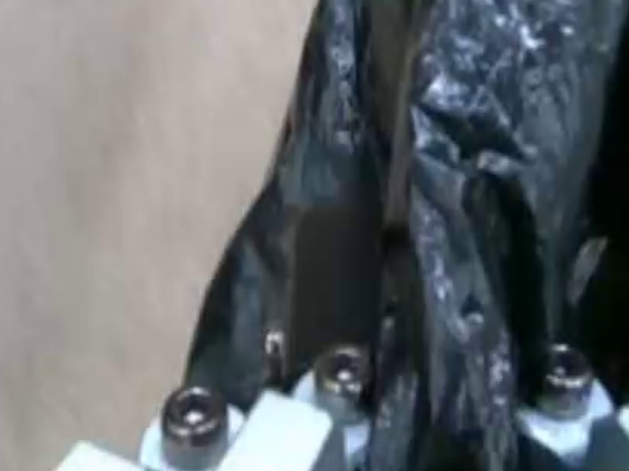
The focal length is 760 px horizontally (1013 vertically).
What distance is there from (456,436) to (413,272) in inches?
0.67

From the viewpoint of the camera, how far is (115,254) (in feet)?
1.245

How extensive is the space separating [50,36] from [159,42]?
0.184 feet

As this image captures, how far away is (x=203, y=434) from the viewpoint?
9.4cm

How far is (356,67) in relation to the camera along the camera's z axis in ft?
0.462

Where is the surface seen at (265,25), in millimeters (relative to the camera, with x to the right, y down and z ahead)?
(-27, -90, 425)

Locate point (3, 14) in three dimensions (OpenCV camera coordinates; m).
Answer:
(-0.160, -0.086, 0.389)

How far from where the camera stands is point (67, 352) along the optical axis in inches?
14.32

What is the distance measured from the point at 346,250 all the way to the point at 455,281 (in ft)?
0.083

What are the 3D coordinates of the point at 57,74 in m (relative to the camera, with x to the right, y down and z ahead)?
(-0.132, -0.063, 0.390)

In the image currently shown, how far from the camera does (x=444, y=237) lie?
3.95 inches

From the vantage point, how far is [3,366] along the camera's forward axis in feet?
1.168

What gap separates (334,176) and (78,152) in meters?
0.283

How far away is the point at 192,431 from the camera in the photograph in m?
0.094

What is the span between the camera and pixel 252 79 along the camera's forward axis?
0.415 meters

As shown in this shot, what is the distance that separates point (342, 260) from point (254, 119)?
0.973 feet

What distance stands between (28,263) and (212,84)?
11.7 centimetres

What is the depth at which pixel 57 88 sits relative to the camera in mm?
389
